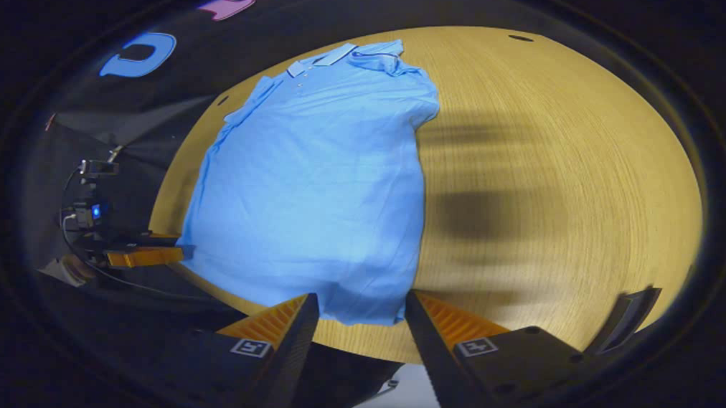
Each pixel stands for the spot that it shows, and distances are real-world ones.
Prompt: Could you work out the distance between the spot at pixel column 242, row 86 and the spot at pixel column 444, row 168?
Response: Just about 732mm.

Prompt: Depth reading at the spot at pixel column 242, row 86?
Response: It's 531mm away.

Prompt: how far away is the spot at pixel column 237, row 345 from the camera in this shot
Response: Maybe 57mm.

